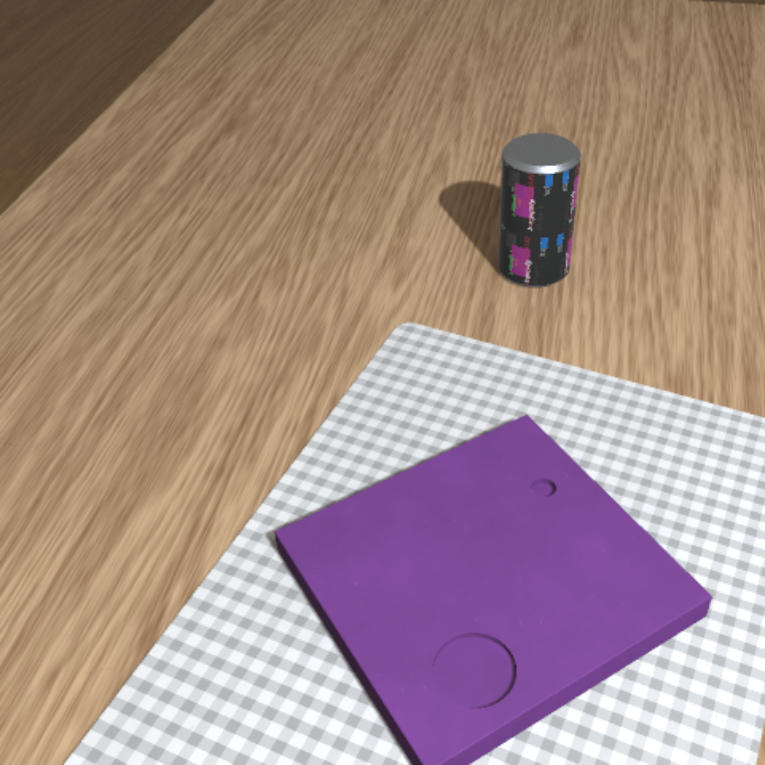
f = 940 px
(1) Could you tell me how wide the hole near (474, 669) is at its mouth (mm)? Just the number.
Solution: 48
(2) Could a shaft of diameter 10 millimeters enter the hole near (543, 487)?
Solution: Yes
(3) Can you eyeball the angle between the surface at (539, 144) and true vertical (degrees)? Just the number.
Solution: 90
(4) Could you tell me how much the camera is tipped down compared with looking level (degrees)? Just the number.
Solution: 42
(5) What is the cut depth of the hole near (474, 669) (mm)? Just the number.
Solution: 4
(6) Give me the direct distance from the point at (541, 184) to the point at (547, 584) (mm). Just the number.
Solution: 347
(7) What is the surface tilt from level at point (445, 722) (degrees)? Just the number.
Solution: 0
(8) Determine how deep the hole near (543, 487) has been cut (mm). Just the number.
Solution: 5
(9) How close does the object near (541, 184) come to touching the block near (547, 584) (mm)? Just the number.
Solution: 186
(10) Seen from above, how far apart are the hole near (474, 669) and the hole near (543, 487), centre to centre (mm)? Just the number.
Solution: 147
